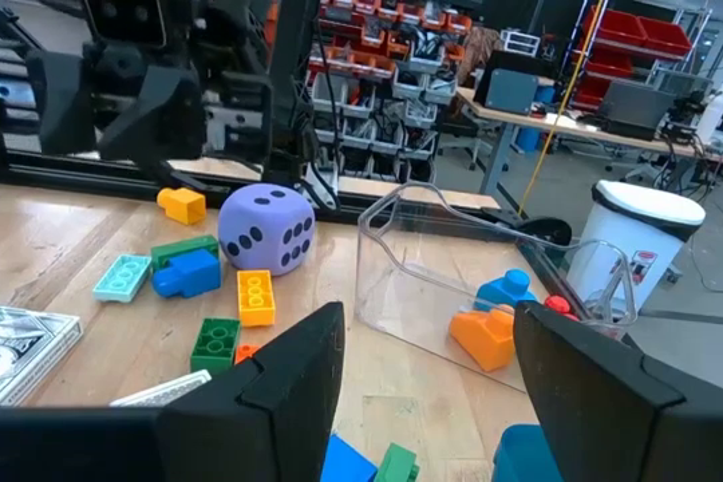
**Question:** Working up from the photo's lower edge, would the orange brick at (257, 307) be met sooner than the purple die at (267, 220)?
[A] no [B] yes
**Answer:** B

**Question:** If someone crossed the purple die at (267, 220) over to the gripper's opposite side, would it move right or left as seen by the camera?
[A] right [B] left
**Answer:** A

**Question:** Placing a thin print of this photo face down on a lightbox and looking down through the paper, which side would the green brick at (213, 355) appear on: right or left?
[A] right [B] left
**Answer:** A

